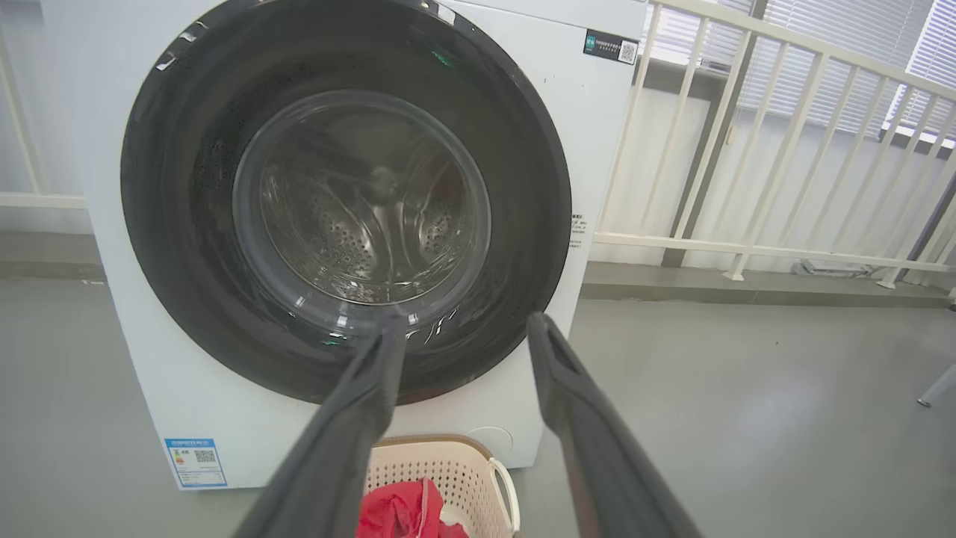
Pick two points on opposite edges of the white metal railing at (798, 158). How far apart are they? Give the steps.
Real size ≈ 93.4 cm
Endpoints: (774, 256), (828, 43)
Size in the image = √((828 - 774)² + (256 - 43)²) = 220 px
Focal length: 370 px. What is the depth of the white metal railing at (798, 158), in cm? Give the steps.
Depth = focal length · real size / size in the image = 370 · 93.4 / 220 = 157.1 cm
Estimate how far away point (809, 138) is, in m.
1.588
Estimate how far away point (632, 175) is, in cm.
155.5
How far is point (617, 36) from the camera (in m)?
0.413
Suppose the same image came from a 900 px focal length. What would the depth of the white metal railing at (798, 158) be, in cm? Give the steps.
Depth = focal length · real size / size in the image = 900 · 93.4 / 220 = 382.1 cm
